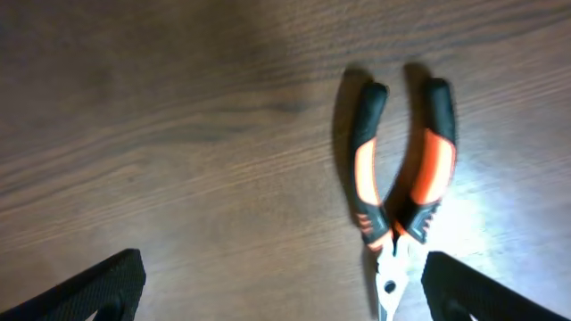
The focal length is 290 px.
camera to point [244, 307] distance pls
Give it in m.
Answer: 0.201 metres
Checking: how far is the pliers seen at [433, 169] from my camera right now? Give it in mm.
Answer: 146 millimetres
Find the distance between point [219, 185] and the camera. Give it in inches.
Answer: 6.7 inches
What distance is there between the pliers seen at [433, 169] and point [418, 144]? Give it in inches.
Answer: 0.7 inches
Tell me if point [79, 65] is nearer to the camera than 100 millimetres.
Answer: no
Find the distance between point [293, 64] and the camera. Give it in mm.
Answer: 147 millimetres
